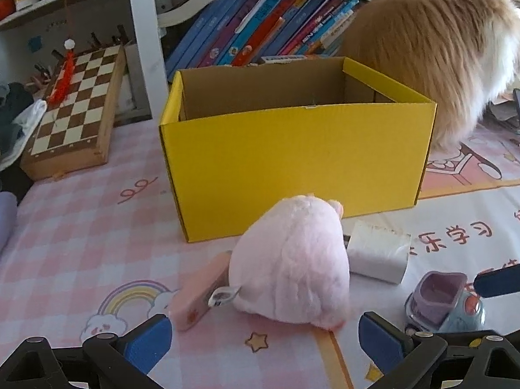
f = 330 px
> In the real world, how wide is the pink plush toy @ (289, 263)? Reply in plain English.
Edge to edge, the pink plush toy @ (289, 263) spans 2.9 inches.
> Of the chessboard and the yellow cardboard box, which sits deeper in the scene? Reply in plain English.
Comparing the yellow cardboard box and the chessboard, the more distant object is the chessboard.
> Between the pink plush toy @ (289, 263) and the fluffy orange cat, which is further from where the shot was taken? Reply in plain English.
From the camera's viewpoint, the farther of the fluffy orange cat and the pink plush toy @ (289, 263) is the fluffy orange cat.
